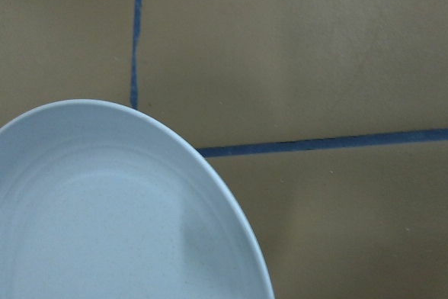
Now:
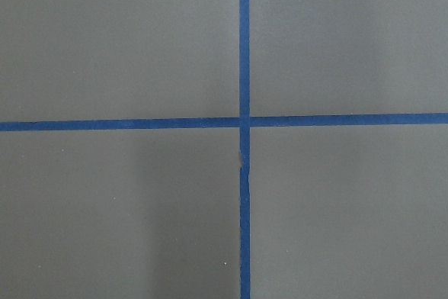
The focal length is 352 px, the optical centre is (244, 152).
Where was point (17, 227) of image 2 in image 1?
[282, 265]
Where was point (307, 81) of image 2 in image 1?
out of view
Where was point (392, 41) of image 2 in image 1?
out of view
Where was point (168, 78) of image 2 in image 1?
out of view
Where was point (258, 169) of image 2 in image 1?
out of view
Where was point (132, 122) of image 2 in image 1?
[424, 133]
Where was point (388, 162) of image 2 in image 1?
out of view
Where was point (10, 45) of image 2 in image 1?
[264, 61]
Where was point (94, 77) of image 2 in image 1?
[368, 85]
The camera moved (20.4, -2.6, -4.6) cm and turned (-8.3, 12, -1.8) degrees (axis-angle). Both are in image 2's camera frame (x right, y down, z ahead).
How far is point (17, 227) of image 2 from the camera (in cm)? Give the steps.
Same point in image 1: (282, 265)
Lens distortion: small
Without the rotation = (282, 265) rotated by (8.3, -12, 1.8) degrees = (205, 211)
Disparity in x = 205 - 17 = 188 px
Pixels from centre = 205 - 244 = -39 px
Depth = (focal length · move right - pixels from centre · move ahead) / disparity = (352 · 20.4 - (-39) · (-4.6)) / 188 = (7180.8 - 179.4) / 188 = 7001.4 / 188 = 37.2 cm
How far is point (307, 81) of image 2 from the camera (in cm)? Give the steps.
Same point in image 1: out of view, so can't triangulate
Depth ≈ 35.0 cm
